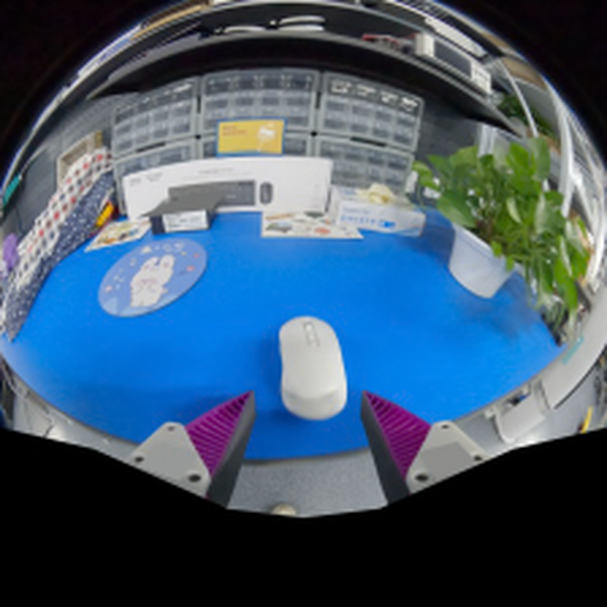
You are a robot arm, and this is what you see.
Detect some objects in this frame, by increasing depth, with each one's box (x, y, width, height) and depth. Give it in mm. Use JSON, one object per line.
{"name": "white computer mouse", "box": [279, 317, 68, 103], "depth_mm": 216}
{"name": "round blue mouse pad", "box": [98, 238, 108, 79], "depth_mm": 331}
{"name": "yellow box", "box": [217, 119, 68, 38], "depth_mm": 400}
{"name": "paper card", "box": [87, 217, 62, 35], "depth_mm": 453}
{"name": "white tissue box", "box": [328, 187, 97, 49], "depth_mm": 466}
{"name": "paper card", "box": [263, 211, 100, 27], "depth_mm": 500}

